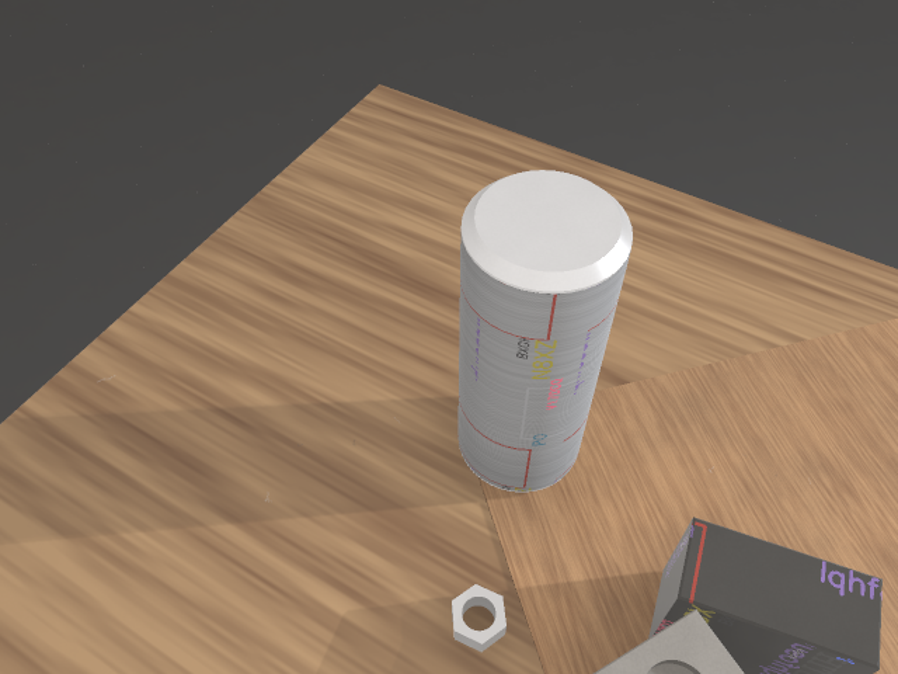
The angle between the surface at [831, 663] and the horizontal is 90 degrees.
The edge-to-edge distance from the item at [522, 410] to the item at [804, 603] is 53 millimetres.
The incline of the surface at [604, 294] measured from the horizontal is 90 degrees.
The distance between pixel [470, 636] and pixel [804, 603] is 114 millimetres.
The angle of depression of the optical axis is 52 degrees.
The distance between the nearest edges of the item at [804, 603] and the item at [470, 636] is 53 millimetres.
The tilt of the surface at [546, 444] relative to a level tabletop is 90 degrees.
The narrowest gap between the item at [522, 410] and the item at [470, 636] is 44 millimetres.
